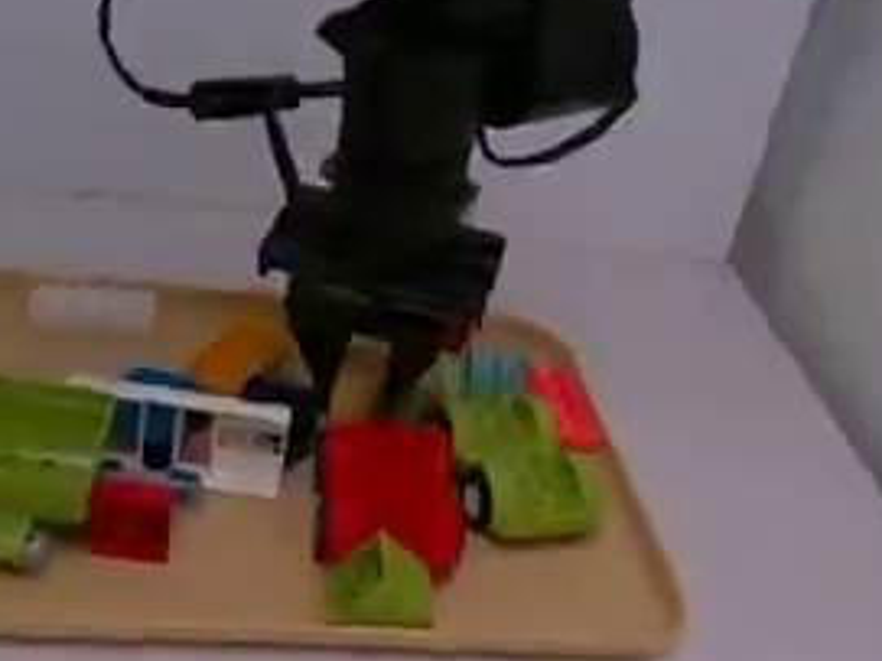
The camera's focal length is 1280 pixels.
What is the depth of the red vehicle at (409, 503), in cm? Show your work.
True size ~ 6.0 cm
Edge pixels: (320, 503), (460, 503)
Size in pixels = 460 - 320 = 140 px
Depth = focal length * true size / size in pixels = 1280 * 6.0 / 140 = 54.9 cm
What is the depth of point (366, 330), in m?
0.57
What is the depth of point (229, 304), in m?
0.70
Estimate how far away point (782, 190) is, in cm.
85.7
